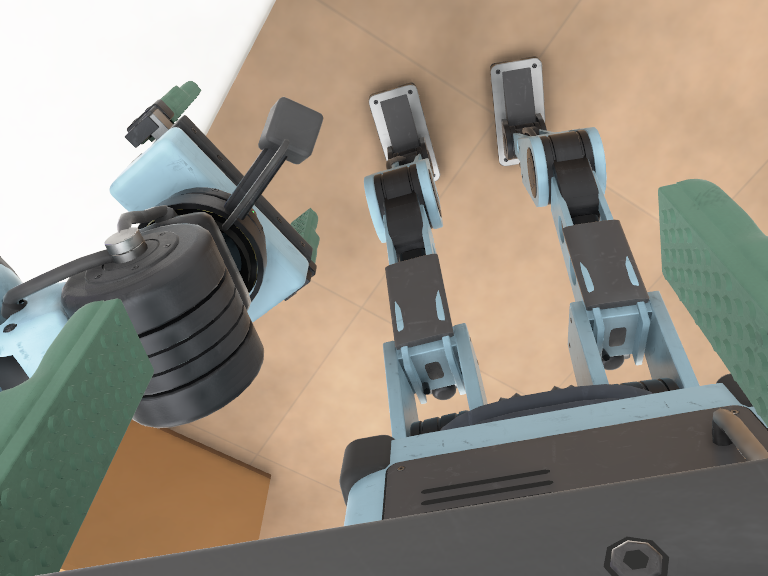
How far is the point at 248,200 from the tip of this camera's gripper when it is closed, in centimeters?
21.6

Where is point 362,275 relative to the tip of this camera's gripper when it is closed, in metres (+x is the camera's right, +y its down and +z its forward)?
(-0.047, -0.026, 1.406)

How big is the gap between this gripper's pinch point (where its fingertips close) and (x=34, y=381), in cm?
6.9

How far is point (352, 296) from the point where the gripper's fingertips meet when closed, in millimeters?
1433

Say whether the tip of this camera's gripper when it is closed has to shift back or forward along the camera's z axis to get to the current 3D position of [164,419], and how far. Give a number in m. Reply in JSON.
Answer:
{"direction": "forward", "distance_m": 0.162}

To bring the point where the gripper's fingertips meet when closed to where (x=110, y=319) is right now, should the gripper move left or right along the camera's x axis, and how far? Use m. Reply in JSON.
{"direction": "left", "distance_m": 0.056}

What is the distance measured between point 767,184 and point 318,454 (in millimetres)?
1166

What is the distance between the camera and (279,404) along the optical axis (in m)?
1.729

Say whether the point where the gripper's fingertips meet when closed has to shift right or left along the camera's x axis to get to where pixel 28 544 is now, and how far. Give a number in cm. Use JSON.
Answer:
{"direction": "left", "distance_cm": 5.4}

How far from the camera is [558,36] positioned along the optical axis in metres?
1.317

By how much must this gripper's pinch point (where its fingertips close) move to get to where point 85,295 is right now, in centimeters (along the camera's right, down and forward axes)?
(-12.1, 0.4, 14.1)

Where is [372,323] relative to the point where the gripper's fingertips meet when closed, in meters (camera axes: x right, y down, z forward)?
(-0.026, 0.079, 1.464)

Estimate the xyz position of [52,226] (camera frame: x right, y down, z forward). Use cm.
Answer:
(-31.2, -5.8, 68.8)

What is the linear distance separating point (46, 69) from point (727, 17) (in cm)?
116.5

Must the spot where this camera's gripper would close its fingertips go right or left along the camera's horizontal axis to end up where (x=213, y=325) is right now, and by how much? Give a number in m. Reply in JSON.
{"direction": "left", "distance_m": 0.073}

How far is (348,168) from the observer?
4.728 feet

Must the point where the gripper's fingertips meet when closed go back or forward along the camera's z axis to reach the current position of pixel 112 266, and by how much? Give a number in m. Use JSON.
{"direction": "forward", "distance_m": 0.155}

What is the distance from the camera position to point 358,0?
1.288 meters

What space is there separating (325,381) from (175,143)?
134.3cm

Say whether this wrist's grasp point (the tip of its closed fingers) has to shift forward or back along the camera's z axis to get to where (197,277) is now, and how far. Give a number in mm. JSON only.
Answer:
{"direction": "forward", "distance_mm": 148}
